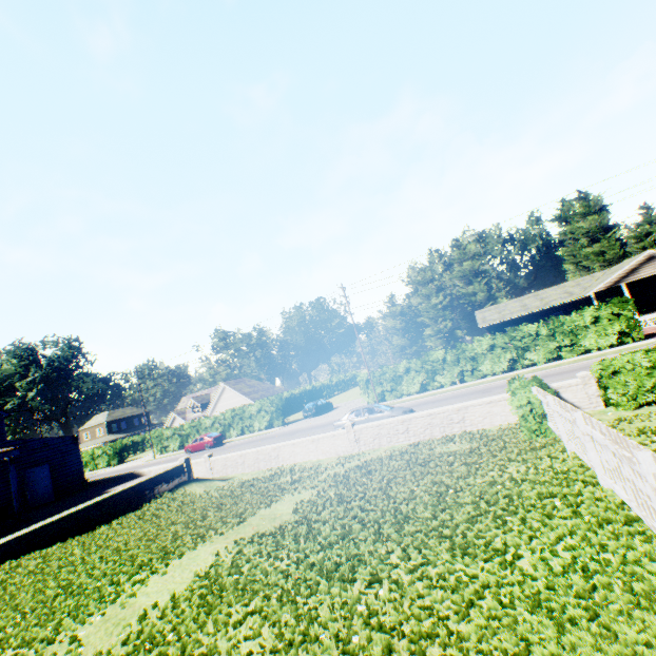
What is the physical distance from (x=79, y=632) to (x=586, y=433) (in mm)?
8650

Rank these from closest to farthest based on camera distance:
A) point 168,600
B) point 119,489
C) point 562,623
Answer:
1. point 562,623
2. point 168,600
3. point 119,489

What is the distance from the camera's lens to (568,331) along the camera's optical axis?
27.3m

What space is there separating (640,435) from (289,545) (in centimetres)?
795

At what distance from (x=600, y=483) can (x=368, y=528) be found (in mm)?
3997

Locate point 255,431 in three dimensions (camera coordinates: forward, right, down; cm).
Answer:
(3851, -826, 1199)

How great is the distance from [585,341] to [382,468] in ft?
75.8

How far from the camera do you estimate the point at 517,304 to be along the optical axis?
42.6 m

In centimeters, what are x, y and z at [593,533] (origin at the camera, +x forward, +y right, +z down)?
(440, 345, 268)

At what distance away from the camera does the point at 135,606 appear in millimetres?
5550

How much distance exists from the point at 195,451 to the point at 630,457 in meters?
41.2

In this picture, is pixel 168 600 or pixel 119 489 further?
pixel 119 489

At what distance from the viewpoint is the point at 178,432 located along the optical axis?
45.2 metres

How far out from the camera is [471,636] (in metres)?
3.38

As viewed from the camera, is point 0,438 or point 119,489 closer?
point 119,489

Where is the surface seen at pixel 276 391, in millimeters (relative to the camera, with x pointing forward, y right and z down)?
(57604, -8735, 11070)

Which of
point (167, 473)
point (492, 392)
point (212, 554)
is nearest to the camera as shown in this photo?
point (212, 554)

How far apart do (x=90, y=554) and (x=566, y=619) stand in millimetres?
10998

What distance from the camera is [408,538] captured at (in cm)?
571

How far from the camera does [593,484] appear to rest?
571cm

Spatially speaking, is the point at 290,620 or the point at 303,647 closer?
the point at 303,647

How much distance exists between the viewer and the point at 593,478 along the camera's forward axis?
237 inches

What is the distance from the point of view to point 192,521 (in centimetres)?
1012
